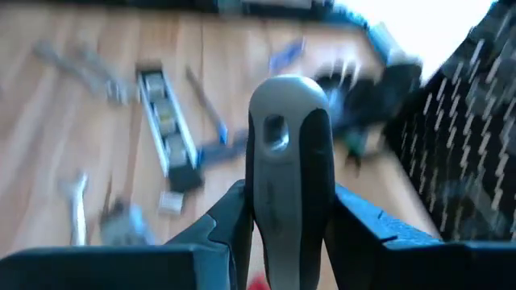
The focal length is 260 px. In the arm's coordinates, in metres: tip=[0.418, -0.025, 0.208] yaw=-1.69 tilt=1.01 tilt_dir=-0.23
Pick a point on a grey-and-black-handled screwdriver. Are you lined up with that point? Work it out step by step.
Grey-and-black-handled screwdriver: pixel (291, 138)
Spot straight below the gripper: (288, 190)
Offset right in the image ≈ -0.009 m
Offset up in the image ≈ -0.001 m
Image right, in the arm's axes = (cos(yaw), sin(yaw)) = (cos(-1.69), sin(-1.69)) = (-0.119, -0.993)
Image up, in the arm's axes = (-sin(yaw), cos(yaw)) = (0.993, -0.119)
Move = offset right × image right + offset up × image up = -0.009 × (-0.119, -0.993) + (-0.001) × (0.993, -0.119) = (0.000, 0.009) m
New position = tip + move = (0.418, -0.025) + (0.000, 0.009) = (0.418, -0.016) m
Distance to move = √(0.000² + 0.009²) = 0.009 m
Lined up (within 0.02 m)? 0.009 < 0.02, so yes
